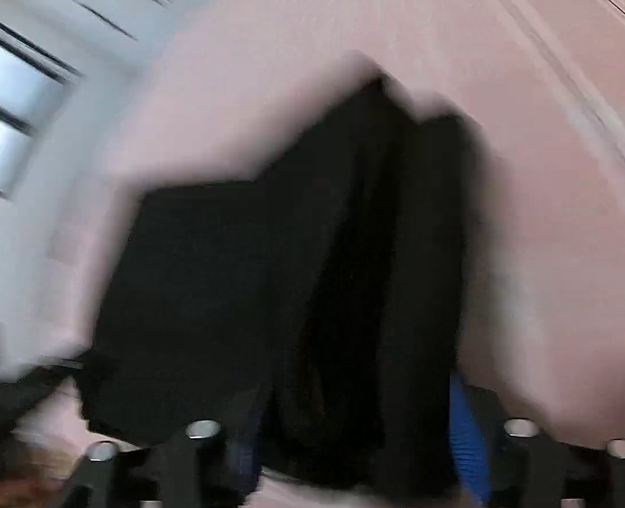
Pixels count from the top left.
Query: does the camera sit more than 0.24 metres from point (559,438)
Result: No
Query: Tell me the distance between point (504,372) and point (276,22). No need to be exact.
Result: 0.52 metres
Query: Check whether the distance from the camera to point (276,22) exceeds 0.58 metres.
Result: No
